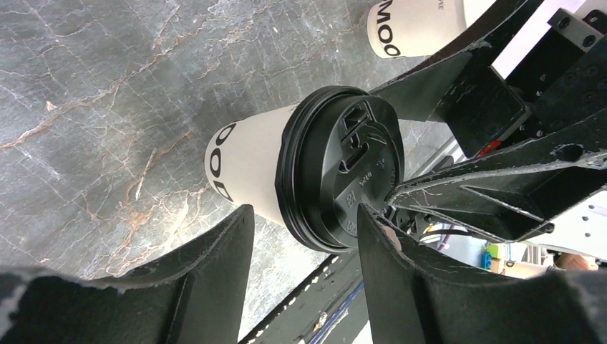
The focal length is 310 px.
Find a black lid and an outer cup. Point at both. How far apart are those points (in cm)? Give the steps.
Black lid: pixel (340, 168), depth ≈ 14.3 cm
Outer cup: pixel (414, 26), depth ≈ 30.7 cm
Difference in the image plane ≈ 17.0 cm
Depth difference = 30.7 - 14.3 = 16.4 cm
Total distance = √(difference in the image plane² + depth difference²) = √(17.0² + 16.4²) = 23.6 cm
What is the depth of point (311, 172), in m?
0.136
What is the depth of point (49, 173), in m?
0.163
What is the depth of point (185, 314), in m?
0.065
